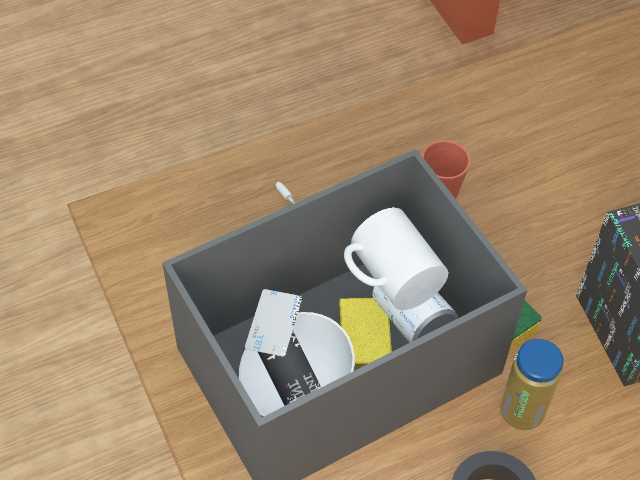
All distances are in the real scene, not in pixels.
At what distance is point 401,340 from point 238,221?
0.319m

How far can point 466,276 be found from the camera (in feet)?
5.182

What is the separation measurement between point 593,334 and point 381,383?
399 mm

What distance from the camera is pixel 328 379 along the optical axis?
1.591m

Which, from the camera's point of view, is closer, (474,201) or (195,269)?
(195,269)

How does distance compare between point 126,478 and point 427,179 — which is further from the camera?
point 126,478

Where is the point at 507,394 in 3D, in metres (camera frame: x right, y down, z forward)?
(0.249, 0.205, 1.539)

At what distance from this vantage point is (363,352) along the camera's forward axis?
159.9cm

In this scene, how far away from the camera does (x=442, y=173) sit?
5.905 feet

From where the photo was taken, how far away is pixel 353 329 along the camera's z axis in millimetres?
1620

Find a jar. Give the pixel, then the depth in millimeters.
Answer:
[531,384], 1472 millimeters

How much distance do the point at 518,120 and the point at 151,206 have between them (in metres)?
0.611

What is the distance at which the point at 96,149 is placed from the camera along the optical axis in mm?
2793

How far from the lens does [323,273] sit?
5.529 ft

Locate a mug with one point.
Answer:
(396,259)

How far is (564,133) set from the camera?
1881 millimetres

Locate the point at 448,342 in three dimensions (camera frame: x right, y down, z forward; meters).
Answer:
(0.160, 0.128, 1.443)

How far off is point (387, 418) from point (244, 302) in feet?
0.867
